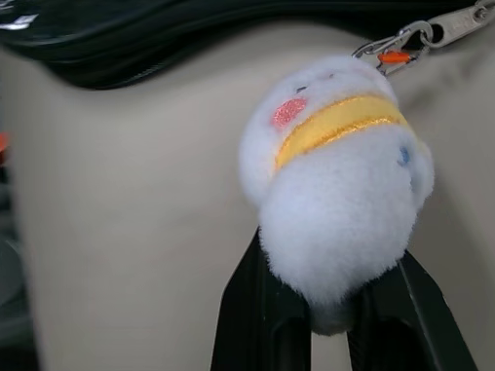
To grasp the white plush charm at (337, 171), the gripper must open about 1.4 in.
